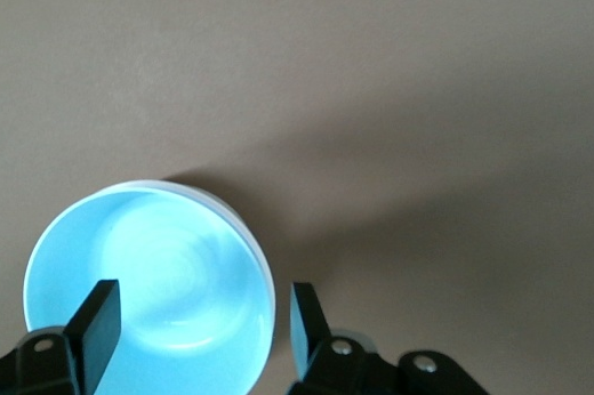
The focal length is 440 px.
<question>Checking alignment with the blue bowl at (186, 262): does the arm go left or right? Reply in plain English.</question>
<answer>For alignment with the blue bowl at (186, 262), the direction of travel is left.</answer>
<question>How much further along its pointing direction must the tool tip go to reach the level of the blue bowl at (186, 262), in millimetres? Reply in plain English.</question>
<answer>Depth-wise, along the approach, the blue bowl at (186, 262) lies in front of the fingers by 68 millimetres.</answer>
